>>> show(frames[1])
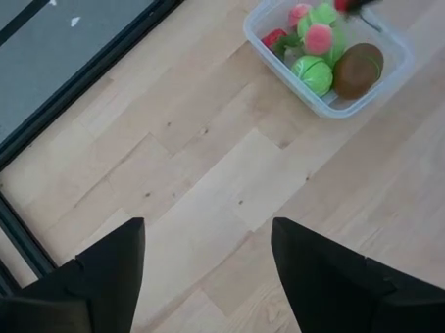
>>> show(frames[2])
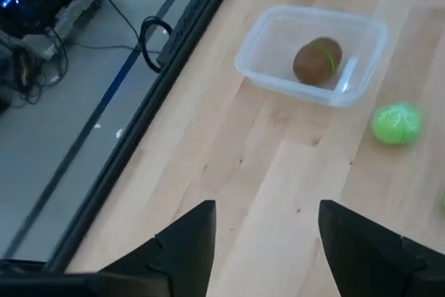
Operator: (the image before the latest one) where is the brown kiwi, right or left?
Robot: right
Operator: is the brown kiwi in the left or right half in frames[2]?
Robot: right
